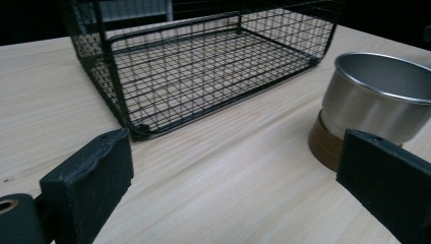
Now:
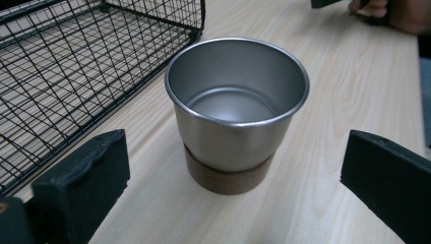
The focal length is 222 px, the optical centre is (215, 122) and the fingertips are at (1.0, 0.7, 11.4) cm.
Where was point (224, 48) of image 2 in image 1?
[372, 60]
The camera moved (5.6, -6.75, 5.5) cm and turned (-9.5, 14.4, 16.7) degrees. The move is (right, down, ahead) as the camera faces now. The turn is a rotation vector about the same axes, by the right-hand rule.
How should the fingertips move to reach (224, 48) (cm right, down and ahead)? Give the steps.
Match in image 1: (372, 60)
Lens distortion: small
Without the rotation = (372, 60) rotated by (9.5, -14.4, -16.7) degrees = (281, -5)
Shift in x = 281 - 224 = 57 px
Pixels from centre = 281 - 215 = 66 px
Depth = (focal length * move right - pixels from centre * move ahead) / shift = (222 * 5.6 - 66 * 5.5) / 57 = (1243.2 - 363) / 57 = 880.2 / 57 = 15.4 cm
Right of the camera = (x - centre x) * depth / focal length = (224 - 215) * 15.4 / 222 = 0.6 cm
Down from the camera = (y - centre y) * depth / focal length = (48 - 122) * 15.4 / 222 = -5.1 cm
Offset = (right, down, depth) - fingertips = (0.6, -5.1, 15.4) - (1.0, 0.7, 11.4) = (-0.4, -5.8, 4.0) cm
Between the fingers? no
